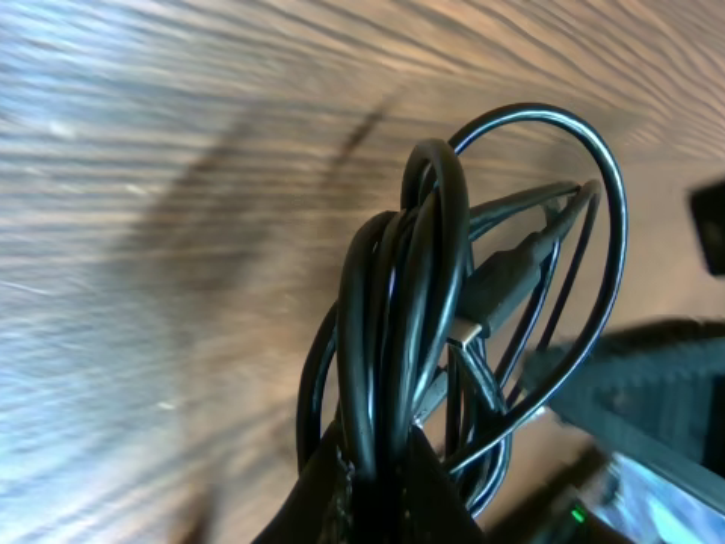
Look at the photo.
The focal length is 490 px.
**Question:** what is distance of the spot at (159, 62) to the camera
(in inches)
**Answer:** Its depth is about 4.4 inches.

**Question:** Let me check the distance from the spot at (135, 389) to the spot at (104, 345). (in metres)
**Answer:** Looks like 0.017 metres.

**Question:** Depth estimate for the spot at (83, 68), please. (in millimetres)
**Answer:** Estimated at 104 millimetres.

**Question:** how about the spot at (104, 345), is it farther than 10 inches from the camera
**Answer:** no

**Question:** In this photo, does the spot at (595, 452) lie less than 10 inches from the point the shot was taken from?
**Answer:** no

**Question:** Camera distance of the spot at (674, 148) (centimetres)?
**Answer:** The camera is 36.0 centimetres from the spot at (674, 148).

